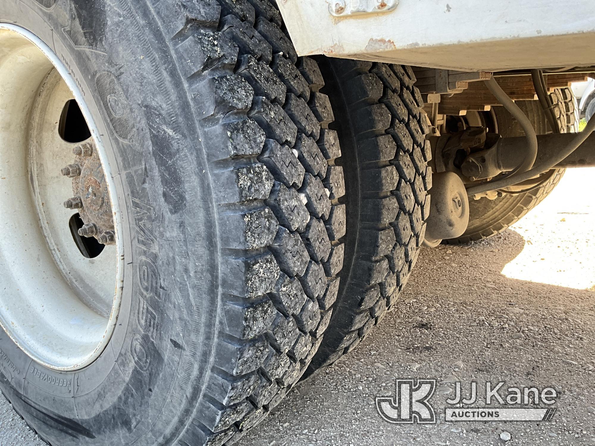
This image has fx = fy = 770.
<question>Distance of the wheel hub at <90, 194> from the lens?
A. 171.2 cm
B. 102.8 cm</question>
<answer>A</answer>
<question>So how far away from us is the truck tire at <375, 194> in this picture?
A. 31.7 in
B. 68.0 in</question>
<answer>B</answer>
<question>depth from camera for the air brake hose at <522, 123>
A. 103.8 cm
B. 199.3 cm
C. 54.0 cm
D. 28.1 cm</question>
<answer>B</answer>
